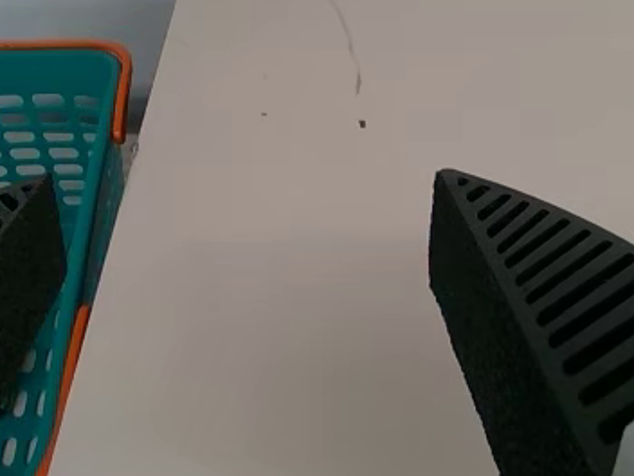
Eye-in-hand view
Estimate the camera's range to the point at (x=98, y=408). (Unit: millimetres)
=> 300
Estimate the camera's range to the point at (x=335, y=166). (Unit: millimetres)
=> 382
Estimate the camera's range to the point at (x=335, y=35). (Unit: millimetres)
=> 452
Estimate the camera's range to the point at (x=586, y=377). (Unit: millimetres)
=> 85
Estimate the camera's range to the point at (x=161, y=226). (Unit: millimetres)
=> 356
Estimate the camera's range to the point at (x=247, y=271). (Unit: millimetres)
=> 342
